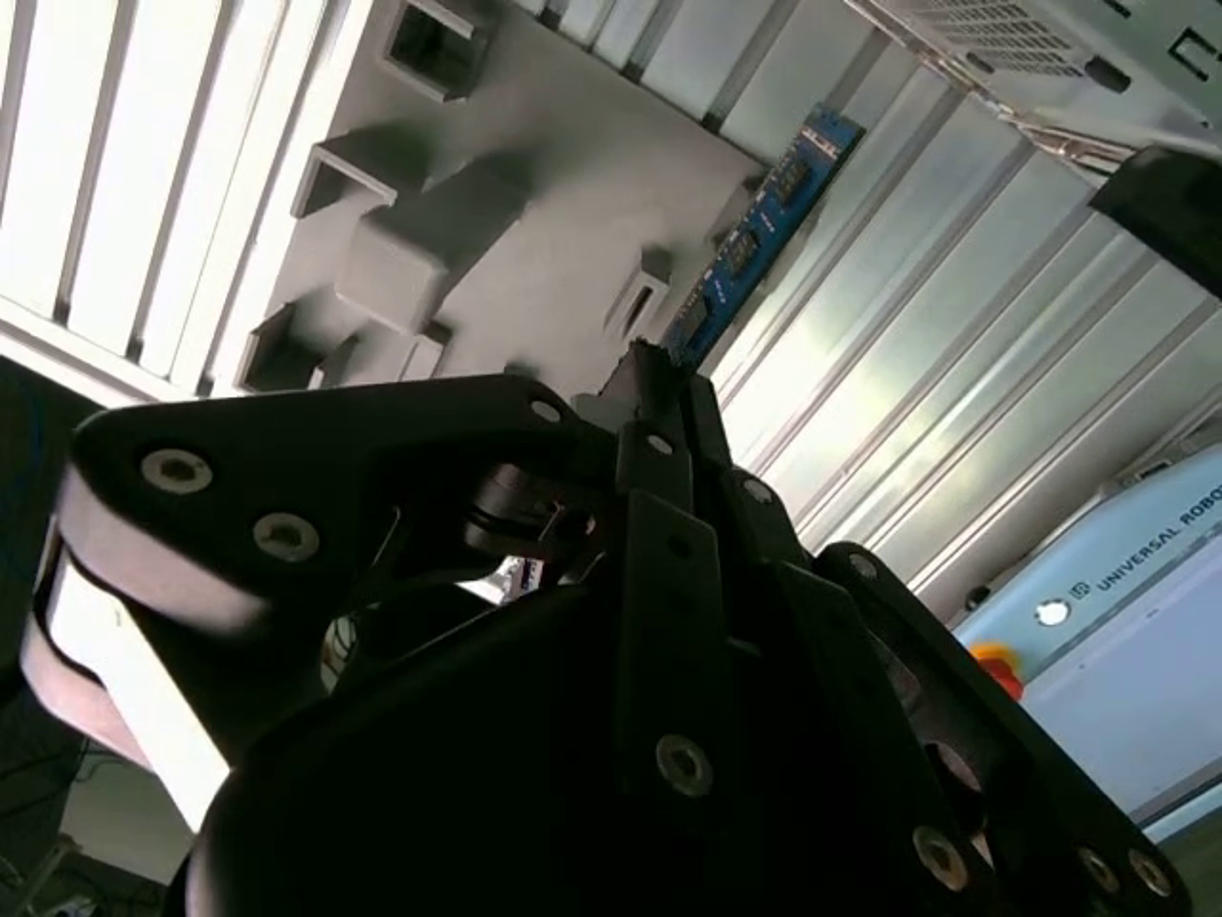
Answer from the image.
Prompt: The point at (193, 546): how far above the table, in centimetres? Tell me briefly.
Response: It's 30.0cm up.

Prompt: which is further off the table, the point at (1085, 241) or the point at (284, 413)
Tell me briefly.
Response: The point at (284, 413) is higher.

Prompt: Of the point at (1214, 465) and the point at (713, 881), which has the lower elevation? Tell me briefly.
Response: The point at (1214, 465) is lower.

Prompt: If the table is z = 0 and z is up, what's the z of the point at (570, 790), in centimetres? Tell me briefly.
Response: It's 30.9cm up.

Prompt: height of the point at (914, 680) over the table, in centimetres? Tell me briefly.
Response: Its height is 27.0cm.

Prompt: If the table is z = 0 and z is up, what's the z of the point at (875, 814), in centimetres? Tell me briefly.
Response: Its height is 30.6cm.

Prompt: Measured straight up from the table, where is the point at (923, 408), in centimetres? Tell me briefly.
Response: It's 0.0cm up.

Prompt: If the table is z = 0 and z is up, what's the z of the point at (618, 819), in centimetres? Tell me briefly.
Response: It's 31.2cm up.

